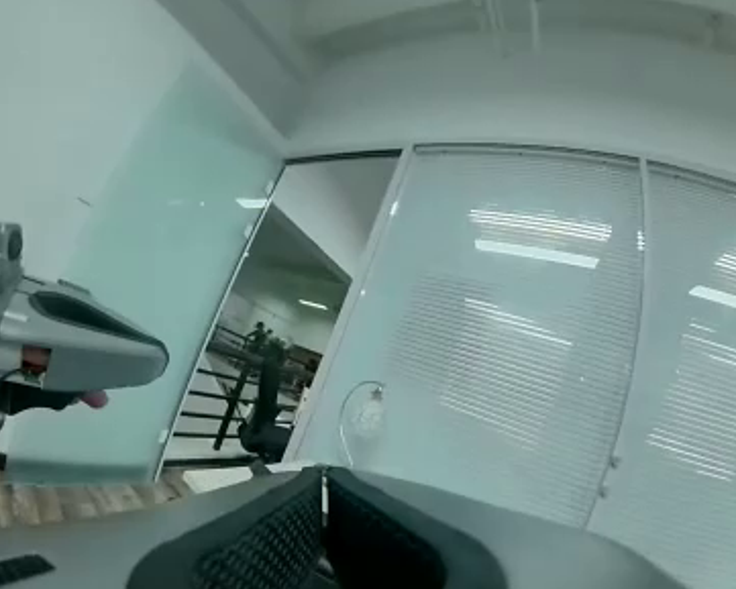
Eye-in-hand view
Q: Is distance camera to the point at (492, 467) smaller than 2 m? Answer in JSON.
A: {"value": true}
Q: Where along the depth axis is the point at (408, 109), counting from the camera? I need it in m. Answer in JSON.
A: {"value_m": 1.53}
Q: How far away from the viewer does the point at (551, 100) sit? I need it in m. Answer in JSON.
A: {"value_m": 1.18}
Q: the depth at the point at (188, 192)? I need it in m. Answer in JSON.
A: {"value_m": 1.42}
